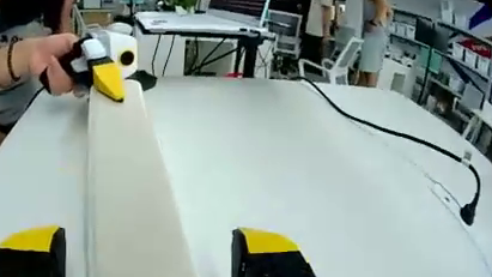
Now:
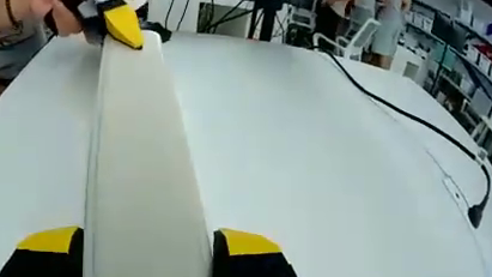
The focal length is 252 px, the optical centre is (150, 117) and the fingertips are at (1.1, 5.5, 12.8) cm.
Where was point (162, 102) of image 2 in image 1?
[148, 153]
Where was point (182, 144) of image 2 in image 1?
[167, 187]
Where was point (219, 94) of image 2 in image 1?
[203, 136]
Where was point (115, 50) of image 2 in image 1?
[100, 102]
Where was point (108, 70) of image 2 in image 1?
[95, 121]
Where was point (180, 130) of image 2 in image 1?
[163, 175]
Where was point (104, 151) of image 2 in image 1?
[98, 198]
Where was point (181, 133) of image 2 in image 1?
[165, 178]
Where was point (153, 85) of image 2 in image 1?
[140, 138]
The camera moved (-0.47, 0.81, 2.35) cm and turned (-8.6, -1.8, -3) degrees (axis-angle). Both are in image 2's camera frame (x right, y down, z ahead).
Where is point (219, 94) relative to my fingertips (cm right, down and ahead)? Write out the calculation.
Same point in image 1: (203, 136)
Lens distortion: small
Corrected for the turn = (203, 136) rotated by (8.6, 1.8, 3) degrees = (211, 101)
Disparity in x = 211 - 219 = -8 px, too small to triangulate
Estimated depth ≈ 27.5 cm
Right of the camera ≈ 7.8 cm
Down from the camera ≈ -2.6 cm
From the fingertips = (right, down, depth) - fingertips = (7.8, -2.6, 27.5) - (1.1, 5.5, 12.8) = (6.7, -8.1, 14.7) cm
Would closing now pinch that exact spot? no
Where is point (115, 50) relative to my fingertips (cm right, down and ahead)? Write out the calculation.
Same point in image 1: (100, 102)
Lens distortion: too large to triangulate
Estimated depth ≈ 22.1 cm
Right of the camera = (x - centre x) * depth / focal length = (115 - 150) * 22.1 / 252 = -3.1 cm
Down from the camera = (y - centre y) * depth / focal length = (50 - 117) * 22.1 / 252 = -5.9 cm
From the fingertips = (right, down, depth) - fingertips = (-3.1, -5.9, 22.1) - (1.1, 5.5, 12.8) = (-4.2, -11.4, 9.3) cm
Would closing now pinch that exact spot? no
